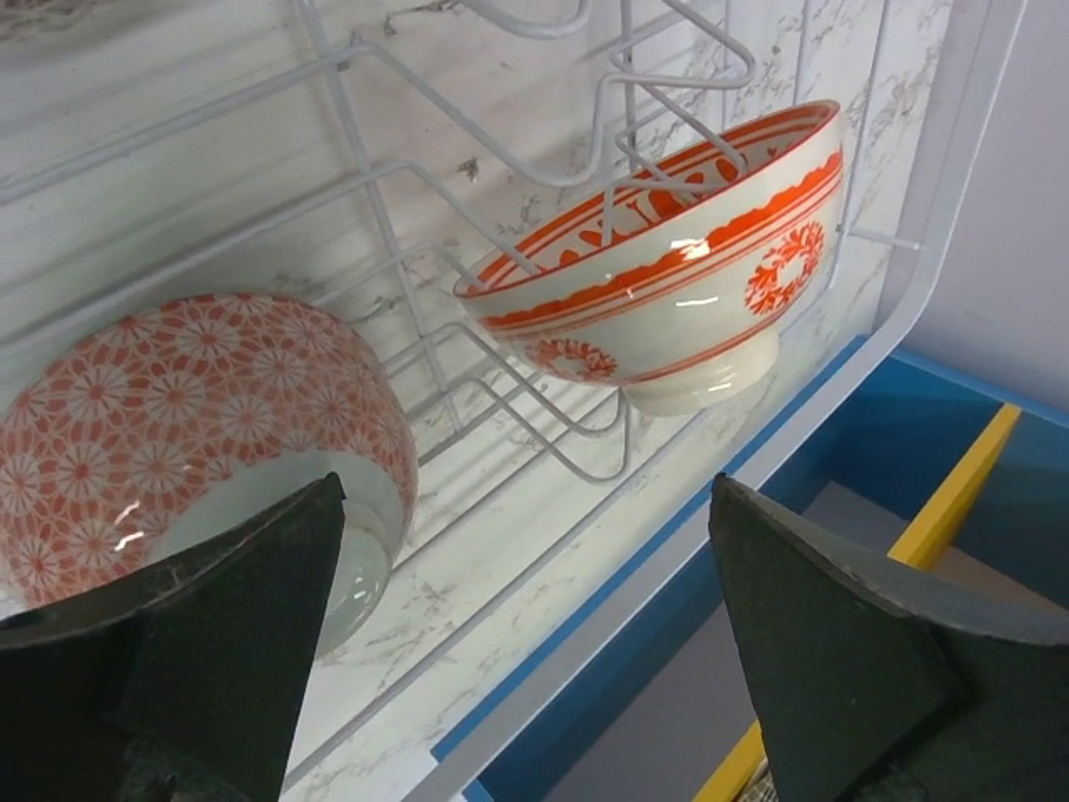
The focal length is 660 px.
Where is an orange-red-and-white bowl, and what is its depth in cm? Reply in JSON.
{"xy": [662, 313], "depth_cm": 14.7}
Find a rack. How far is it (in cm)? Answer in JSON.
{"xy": [455, 772], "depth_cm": 18.7}
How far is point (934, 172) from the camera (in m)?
0.50
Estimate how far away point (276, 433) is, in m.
0.15
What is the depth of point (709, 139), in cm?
21.5
